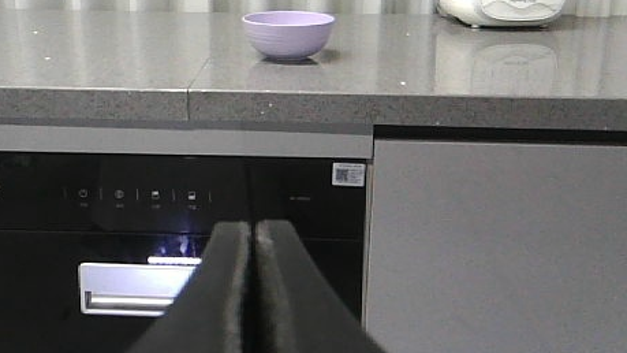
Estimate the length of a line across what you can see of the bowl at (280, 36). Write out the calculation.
True size ~ 11.4 cm
Opposite edges: (246, 36), (328, 36)
Size in pixels = 328 - 246 = 82 px
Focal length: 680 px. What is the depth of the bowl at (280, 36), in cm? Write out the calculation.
Distance = focal length * true size / size in pixels = 680 * 11.4 / 82 = 94.5 cm
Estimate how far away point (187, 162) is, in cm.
84.7
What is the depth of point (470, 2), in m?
1.187
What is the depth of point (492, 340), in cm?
88.5
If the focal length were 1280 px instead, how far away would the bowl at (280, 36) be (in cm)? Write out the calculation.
Distance = focal length * true size / size in pixels = 1280 * 11.4 / 82 = 178.0 cm
